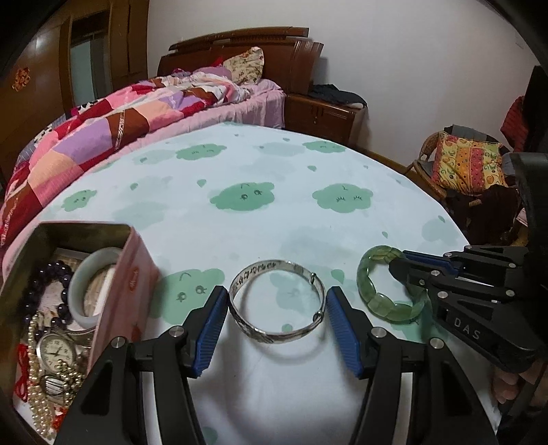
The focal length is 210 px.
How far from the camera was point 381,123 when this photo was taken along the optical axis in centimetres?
136.6

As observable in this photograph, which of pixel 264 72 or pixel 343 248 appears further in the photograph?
pixel 264 72

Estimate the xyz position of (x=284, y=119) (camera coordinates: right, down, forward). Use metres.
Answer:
(0.062, -0.865, 1.400)

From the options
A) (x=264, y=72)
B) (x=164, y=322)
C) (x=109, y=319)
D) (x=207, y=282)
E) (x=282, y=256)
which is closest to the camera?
(x=109, y=319)

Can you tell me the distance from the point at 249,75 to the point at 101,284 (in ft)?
5.328

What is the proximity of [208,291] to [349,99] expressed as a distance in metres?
1.597

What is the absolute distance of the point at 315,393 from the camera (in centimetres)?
9.7

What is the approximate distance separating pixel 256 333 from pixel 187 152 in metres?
0.254

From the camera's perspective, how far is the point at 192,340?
71mm

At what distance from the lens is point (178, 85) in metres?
1.009

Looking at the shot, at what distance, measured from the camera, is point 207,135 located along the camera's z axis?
0.979 ft

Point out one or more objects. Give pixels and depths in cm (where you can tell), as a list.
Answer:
- patchwork quilt (120, 116): 58.9 cm
- bright cushion (466, 164)
- wristwatch (57, 351)
- open pink tin (116, 301): 8.7 cm
- engraved silver bangle (274, 265)
- wooden nightstand (319, 116): 126.6 cm

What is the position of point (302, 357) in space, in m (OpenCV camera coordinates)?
(0.016, 0.075, 0.113)

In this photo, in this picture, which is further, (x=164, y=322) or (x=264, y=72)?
(x=264, y=72)

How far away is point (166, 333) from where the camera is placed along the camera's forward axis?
0.071 metres

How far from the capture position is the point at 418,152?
134.5 centimetres

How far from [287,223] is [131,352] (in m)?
0.156

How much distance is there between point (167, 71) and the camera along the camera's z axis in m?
1.645
